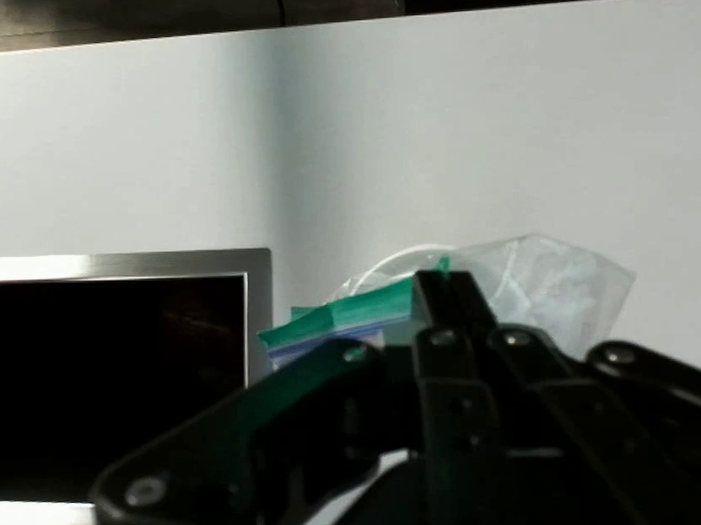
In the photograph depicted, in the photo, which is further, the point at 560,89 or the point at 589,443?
the point at 560,89

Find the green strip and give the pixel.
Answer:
(366,308)

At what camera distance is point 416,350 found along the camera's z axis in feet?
0.411

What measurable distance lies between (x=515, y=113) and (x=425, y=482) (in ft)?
1.163

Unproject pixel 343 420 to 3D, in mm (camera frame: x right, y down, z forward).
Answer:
(-1, 30, 119)

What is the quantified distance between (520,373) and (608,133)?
0.322 meters

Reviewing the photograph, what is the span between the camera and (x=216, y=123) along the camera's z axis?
1.387 ft

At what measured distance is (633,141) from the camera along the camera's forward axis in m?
0.391

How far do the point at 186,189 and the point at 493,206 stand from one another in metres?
0.207

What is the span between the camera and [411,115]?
0.408 metres

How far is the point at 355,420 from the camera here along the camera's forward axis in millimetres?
121

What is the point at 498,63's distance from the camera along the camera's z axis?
403 mm

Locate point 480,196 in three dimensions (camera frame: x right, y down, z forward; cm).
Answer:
(8.3, -4.2, 40.0)

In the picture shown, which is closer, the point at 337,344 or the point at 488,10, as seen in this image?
the point at 337,344

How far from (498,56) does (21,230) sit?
0.352 metres

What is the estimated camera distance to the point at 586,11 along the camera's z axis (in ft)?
1.304

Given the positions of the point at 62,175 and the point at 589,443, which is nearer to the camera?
the point at 589,443

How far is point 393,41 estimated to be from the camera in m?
0.411
